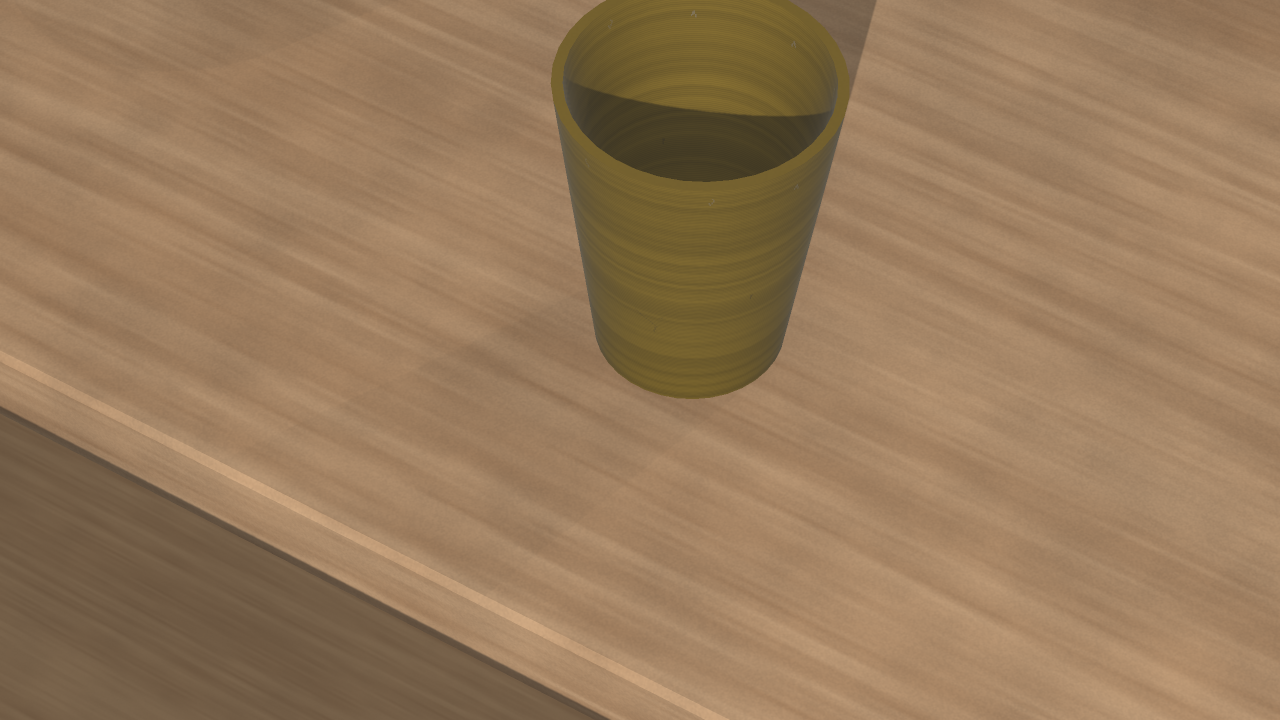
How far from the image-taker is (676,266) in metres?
0.754

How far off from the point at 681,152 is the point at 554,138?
0.069 m

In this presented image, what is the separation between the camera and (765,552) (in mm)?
774

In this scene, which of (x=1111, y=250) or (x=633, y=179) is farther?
(x=1111, y=250)

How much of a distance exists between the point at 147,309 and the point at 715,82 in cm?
17.0

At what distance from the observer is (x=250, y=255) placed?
0.837 m

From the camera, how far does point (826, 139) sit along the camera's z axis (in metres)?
0.738

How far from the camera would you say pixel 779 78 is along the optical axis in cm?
78.2

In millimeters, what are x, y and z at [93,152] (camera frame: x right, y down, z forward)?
(-158, -60, 862)

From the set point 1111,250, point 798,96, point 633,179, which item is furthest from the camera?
point 1111,250

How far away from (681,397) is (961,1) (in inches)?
7.06

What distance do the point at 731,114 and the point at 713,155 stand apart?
16mm

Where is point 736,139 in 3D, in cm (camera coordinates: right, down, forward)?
(2.6, -6.0, 80.4)

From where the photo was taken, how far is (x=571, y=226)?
0.846 meters

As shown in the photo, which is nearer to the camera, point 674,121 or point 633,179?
point 633,179

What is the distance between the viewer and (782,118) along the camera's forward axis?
2.590ft

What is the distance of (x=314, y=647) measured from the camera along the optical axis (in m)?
1.479

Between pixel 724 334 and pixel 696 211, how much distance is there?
0.057 m

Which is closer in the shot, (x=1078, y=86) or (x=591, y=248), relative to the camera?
(x=591, y=248)

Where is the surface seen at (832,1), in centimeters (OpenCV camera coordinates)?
(5.9, -10.9, 90.7)

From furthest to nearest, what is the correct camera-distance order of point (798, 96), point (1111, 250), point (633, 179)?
point (1111, 250)
point (798, 96)
point (633, 179)

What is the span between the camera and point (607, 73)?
0.779 metres

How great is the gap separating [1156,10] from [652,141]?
0.191m
